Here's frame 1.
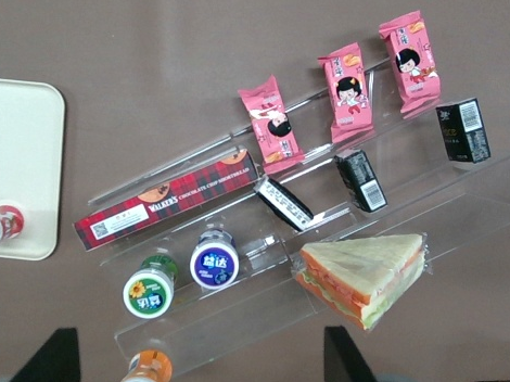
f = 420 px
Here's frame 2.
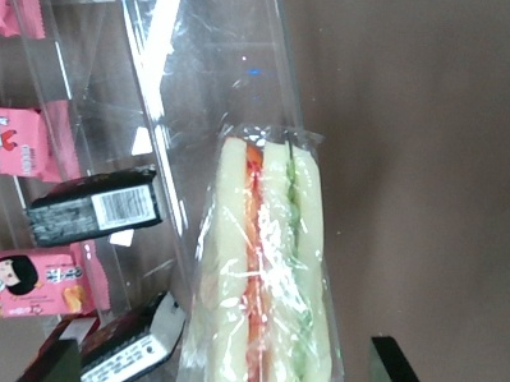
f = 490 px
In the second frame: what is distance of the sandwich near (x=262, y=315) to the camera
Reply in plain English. Its depth is about 19.7 centimetres.
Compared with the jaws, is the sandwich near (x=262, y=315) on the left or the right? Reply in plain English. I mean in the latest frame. Right, judging by the image.
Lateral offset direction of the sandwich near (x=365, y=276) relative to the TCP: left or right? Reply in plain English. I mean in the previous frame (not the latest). Going by the photo, right.
